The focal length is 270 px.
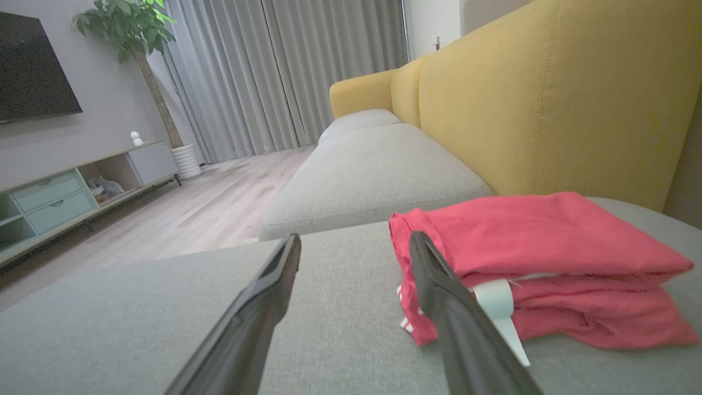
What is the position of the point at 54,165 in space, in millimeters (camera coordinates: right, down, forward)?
(-2262, -411, 1946)

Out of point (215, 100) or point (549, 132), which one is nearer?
point (549, 132)

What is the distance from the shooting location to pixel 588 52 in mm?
406

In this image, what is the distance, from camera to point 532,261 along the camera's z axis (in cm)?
19.1

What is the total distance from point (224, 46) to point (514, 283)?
4.019 meters

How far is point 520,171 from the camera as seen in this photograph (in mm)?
535

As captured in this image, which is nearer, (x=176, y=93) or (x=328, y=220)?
(x=328, y=220)

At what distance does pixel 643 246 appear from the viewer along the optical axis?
193mm

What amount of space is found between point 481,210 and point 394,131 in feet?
3.373

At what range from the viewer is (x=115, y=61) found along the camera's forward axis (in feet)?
8.459

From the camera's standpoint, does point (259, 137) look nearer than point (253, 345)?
No

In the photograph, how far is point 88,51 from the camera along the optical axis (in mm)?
2315

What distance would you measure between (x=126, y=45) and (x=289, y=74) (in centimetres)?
162.9

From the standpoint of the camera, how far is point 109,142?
7.965 feet

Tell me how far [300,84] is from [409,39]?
4.483 feet

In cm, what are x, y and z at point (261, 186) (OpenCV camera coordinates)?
(-73.0, -26.9, 218.4)

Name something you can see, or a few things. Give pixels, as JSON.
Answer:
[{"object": "TV", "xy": [33, 66]}]

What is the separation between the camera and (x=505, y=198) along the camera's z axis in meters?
0.275
